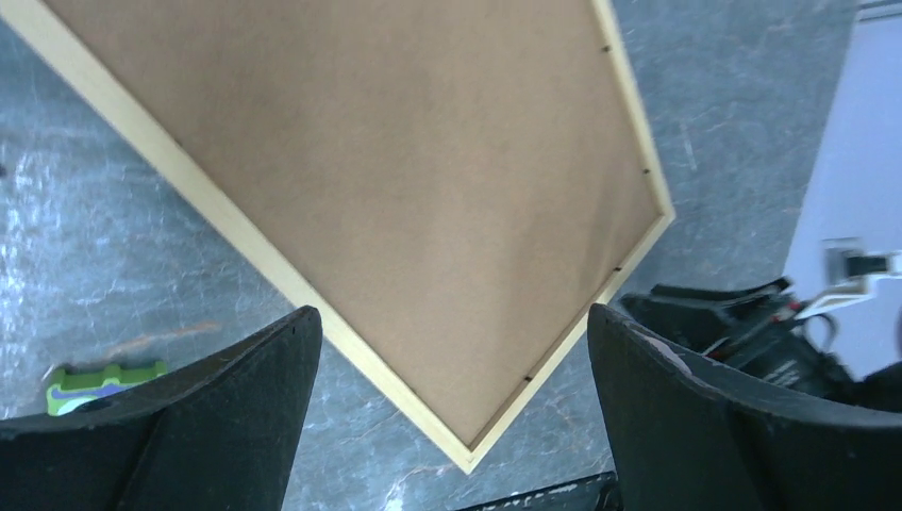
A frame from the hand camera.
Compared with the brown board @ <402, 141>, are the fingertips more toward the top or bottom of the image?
bottom
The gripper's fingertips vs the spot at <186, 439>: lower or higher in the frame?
higher
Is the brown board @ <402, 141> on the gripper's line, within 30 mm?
no
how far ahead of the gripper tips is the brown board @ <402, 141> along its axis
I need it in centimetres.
17.5 cm
